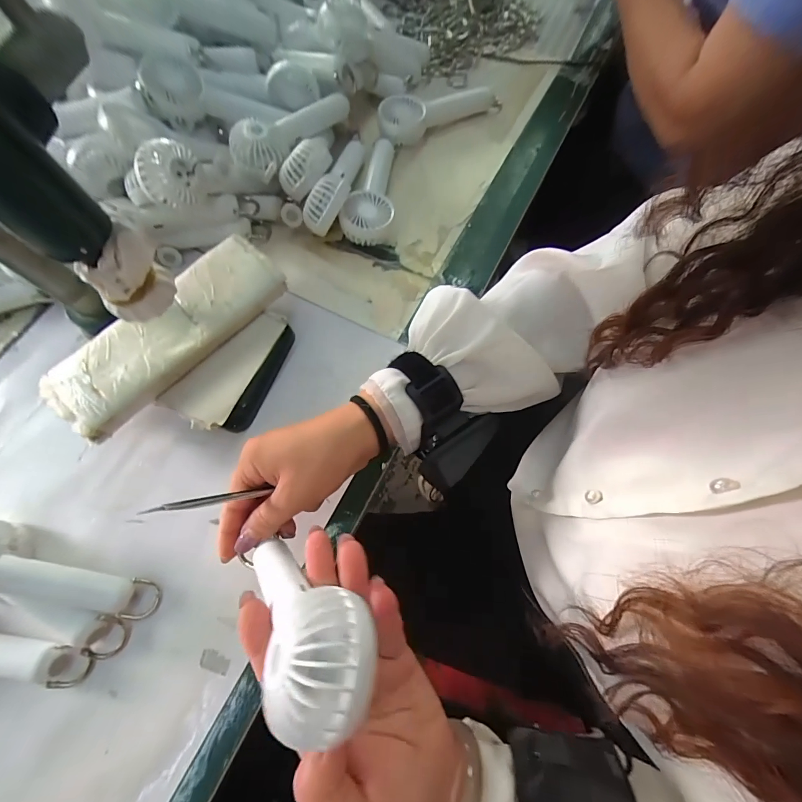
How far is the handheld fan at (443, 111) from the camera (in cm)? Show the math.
Endpoints: (377, 116), (498, 105)
Actual size ≈ 14.8 cm
Size in pixels = √((498 - 377)² + (116 - 105)²) = 121 px
Focal length ≈ 380 px
Distance from the camera = focal length × actual size / size in pixels = 380 × 14.8 / 121 = 46.5 cm
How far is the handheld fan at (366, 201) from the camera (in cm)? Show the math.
Endpoints: (385, 138), (359, 245)
Actual size ≈ 12.2 cm
Size in pixels = √((385 - 359)² + (245 - 138)²) = 110 px
Distance from the camera = focal length × actual size / size in pixels = 380 × 12.2 / 110 = 42.1 cm
